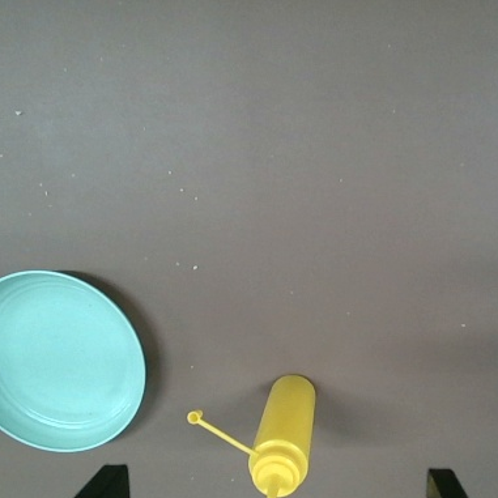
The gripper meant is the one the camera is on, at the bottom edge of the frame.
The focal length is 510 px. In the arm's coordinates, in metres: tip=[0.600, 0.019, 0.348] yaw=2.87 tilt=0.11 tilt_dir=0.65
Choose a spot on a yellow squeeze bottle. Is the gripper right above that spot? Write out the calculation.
Yellow squeeze bottle: at (280, 452)
Going straight down, the gripper lands at: (326, 283)
Offset right in the image ≈ -0.031 m
Offset up in the image ≈ -0.108 m
Image right, in the arm's axes = (cos(yaw), sin(yaw)) = (cos(2.87), sin(2.87)) = (-0.963, 0.268)
Image up, in the arm's axes = (-sin(yaw), cos(yaw)) = (-0.268, -0.963)
Move = offset right × image right + offset up × image up = -0.031 × (-0.963, 0.268) + (-0.108) × (-0.268, -0.963) = (0.059, 0.096) m
Target = tip + move = (0.600, 0.019) + (0.059, 0.096) = (0.659, 0.115) m
Distance to move = √(0.059² + 0.096²) = 0.113 m
Lined up (within 0.02 m)? 0.113 ≥ 0.02, so no
